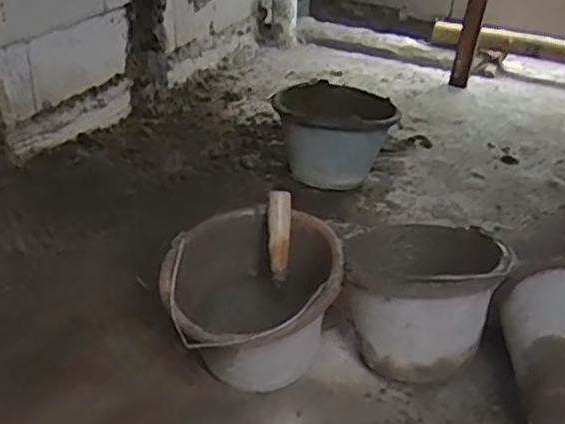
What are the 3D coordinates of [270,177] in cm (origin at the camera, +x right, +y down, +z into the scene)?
(-2.6, -7.6, 148.2)

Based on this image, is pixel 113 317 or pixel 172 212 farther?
pixel 172 212

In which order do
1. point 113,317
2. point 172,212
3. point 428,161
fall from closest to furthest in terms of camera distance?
point 113,317, point 172,212, point 428,161

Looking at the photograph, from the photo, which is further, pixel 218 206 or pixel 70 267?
pixel 218 206

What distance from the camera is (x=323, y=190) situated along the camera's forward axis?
1449 mm

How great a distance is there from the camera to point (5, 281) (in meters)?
1.04

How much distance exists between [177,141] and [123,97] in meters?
0.22

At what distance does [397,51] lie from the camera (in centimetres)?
251.7

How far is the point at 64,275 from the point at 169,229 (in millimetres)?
210

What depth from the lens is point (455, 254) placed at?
3.228 ft

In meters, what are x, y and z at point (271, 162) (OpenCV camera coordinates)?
(-0.024, -0.110, 1.509)

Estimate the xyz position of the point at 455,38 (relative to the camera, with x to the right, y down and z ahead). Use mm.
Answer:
(614, -615, 2386)

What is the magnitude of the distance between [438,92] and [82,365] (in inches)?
63.31

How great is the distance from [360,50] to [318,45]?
0.509 ft

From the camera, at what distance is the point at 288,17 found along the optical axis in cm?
248.0

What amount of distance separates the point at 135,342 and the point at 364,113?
2.625 ft

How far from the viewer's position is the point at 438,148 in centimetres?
169.6

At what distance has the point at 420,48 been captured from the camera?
2.53 metres

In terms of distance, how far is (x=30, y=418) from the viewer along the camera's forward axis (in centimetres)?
79.6

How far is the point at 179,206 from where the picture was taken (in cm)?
127.3

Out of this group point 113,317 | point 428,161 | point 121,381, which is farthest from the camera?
point 428,161

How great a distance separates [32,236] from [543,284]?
31.87 inches

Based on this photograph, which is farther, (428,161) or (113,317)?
(428,161)
